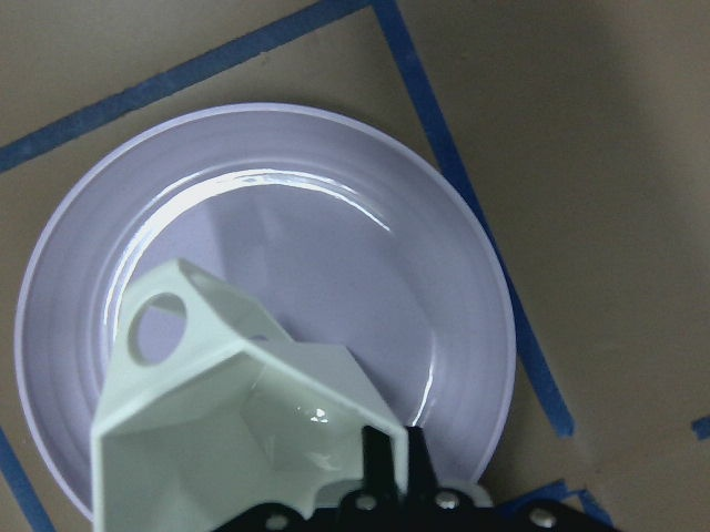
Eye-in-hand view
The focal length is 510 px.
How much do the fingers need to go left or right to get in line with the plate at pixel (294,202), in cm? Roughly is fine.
Roughly 4cm to the left.
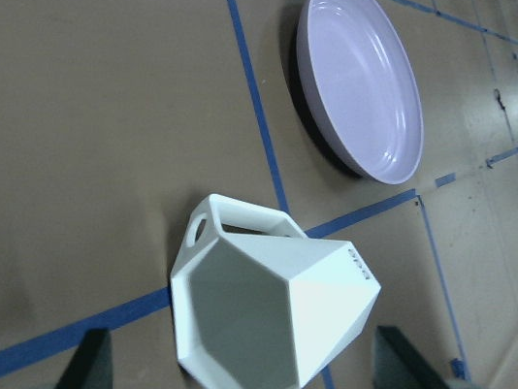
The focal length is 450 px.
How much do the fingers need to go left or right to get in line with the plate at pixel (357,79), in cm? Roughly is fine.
Roughly 13cm to the right.
